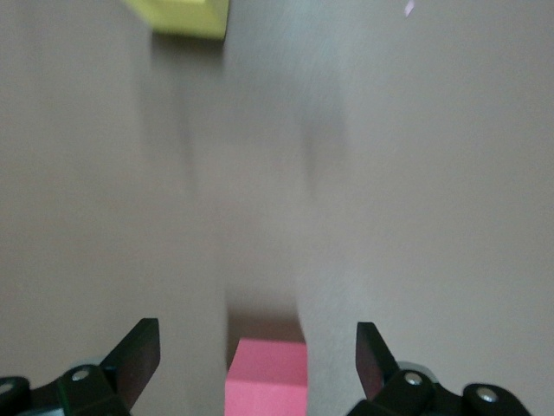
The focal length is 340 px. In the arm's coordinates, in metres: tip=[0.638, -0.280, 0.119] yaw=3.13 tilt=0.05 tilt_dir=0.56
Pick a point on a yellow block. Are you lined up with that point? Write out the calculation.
Yellow block: pixel (191, 17)
Going straight down, the gripper lands at: (274, 267)
Offset right in the picture ~ -0.051 m
Offset up in the picture ~ 0.189 m
Picture right, in the arm's axes = (cos(yaw), sin(yaw)) = (cos(3.13), sin(3.13)) = (-1.000, 0.012)
Picture up, in the arm's axes = (-sin(yaw), cos(yaw)) = (-0.012, -1.000)
Move = offset right * picture right + offset up * picture up = -0.051 * (-1.000, 0.012) + 0.189 * (-0.012, -1.000) = (0.049, -0.190) m
Target = tip + move = (0.638, -0.280) + (0.049, -0.190) = (0.687, -0.470) m
Distance to move = sqrt(0.049**2 + (-0.190)**2) = 0.196 m
Lined up (within 0.02 m)? 0.196 >= 0.02, so no
